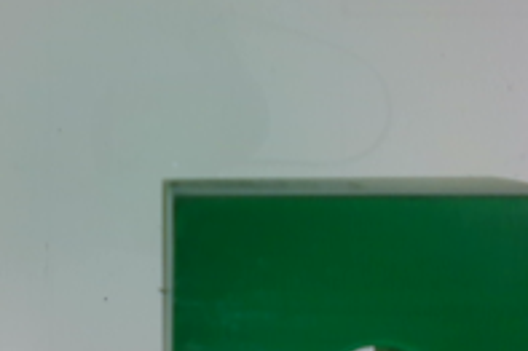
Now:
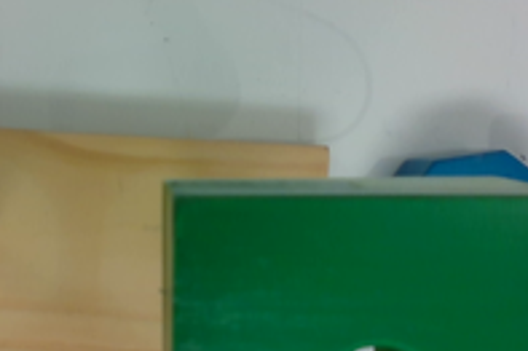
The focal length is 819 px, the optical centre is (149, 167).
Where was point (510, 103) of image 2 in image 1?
out of view
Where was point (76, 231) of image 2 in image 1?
out of view
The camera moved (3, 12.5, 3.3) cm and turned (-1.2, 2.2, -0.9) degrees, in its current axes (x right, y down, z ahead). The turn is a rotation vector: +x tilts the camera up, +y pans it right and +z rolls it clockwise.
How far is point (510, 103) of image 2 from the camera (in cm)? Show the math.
Match in image 1: out of view, so can't triangulate
Estimated depth ≈ 34.3 cm
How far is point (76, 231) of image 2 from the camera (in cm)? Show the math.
Match in image 1: out of view, so can't triangulate
Estimated depth ≈ 31.5 cm
